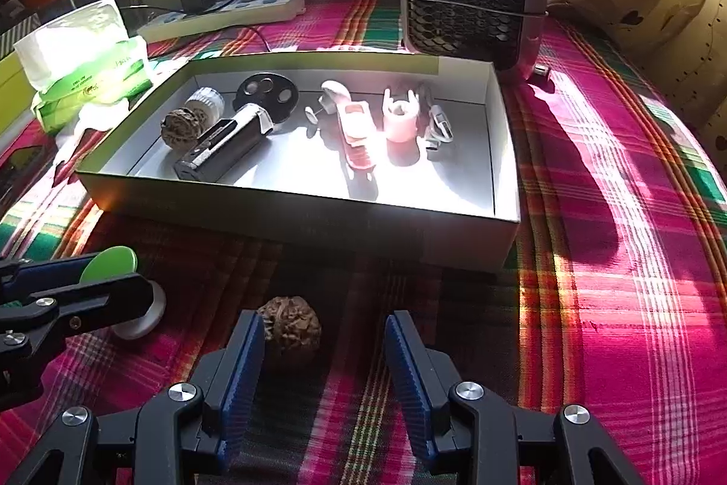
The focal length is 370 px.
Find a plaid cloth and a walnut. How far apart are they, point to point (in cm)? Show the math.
Plaid cloth: at (630, 303), depth ≈ 12.9 cm
Walnut: at (292, 327), depth ≈ 12.9 cm
Gap in the image plane ≈ 15.9 cm
Depth gap = 12.9 − 12.9 = 0.0 cm
Distance = √(gap in the image plane² + depth gap²) = √(15.9² + 0.0²) = 15.9 cm
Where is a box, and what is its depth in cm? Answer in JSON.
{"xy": [292, 178], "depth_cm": 21.2}
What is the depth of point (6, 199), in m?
0.248
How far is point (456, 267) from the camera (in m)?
0.158
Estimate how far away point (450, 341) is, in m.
0.138
